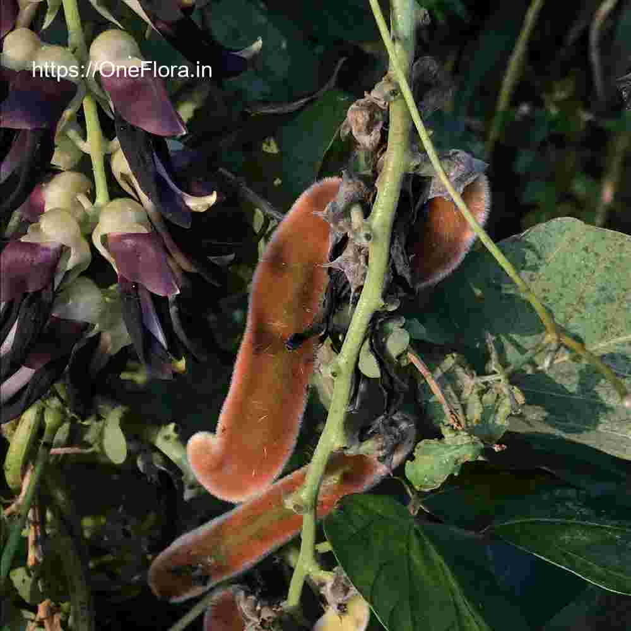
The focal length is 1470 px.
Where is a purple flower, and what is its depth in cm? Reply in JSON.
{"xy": [140, 281], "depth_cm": 30.9}
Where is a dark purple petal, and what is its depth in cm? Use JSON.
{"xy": [141, 333], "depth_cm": 31.8}
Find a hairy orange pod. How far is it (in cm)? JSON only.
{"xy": [268, 359], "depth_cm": 34.7}
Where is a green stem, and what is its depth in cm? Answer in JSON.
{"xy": [96, 151], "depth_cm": 31.6}
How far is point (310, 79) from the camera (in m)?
0.440
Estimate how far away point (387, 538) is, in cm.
34.5
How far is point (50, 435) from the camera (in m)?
0.386
